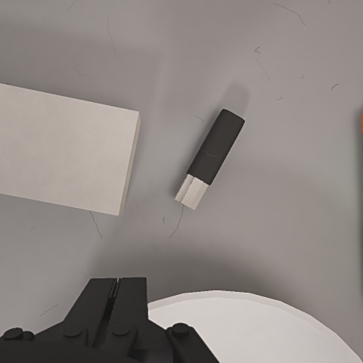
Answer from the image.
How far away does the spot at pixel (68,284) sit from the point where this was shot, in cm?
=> 17.9
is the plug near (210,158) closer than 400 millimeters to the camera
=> yes
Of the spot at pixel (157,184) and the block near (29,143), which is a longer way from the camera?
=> spot at pixel (157,184)
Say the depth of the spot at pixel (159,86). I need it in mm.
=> 184
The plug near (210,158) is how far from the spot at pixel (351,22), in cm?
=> 11.4
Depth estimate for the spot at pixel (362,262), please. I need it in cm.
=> 19.2
